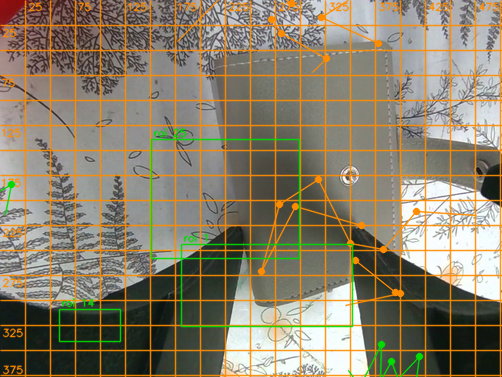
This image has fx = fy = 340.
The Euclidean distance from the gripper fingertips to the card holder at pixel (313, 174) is 1in.
